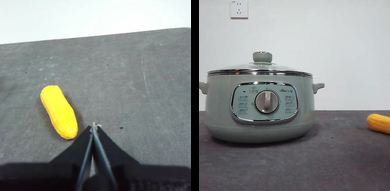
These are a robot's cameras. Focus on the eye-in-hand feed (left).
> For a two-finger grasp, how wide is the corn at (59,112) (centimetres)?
Roughly 3.9 centimetres
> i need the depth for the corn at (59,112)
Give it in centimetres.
Roughly 28.3 centimetres
